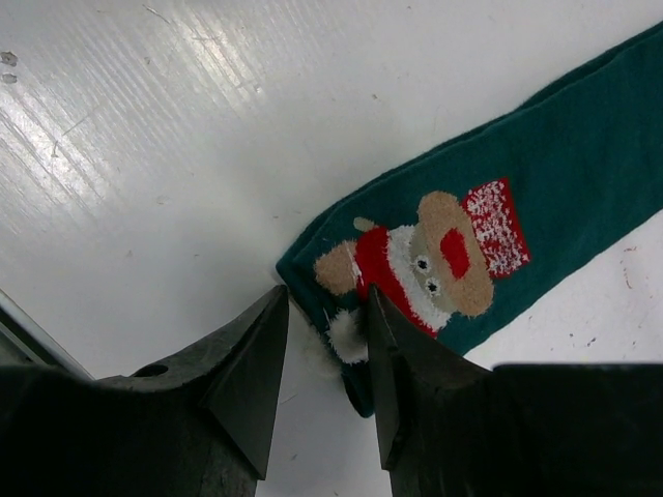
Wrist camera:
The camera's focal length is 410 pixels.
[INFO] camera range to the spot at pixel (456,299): 164 millimeters
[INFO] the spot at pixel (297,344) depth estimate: 157 millimeters
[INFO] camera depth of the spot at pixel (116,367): 137 millimeters
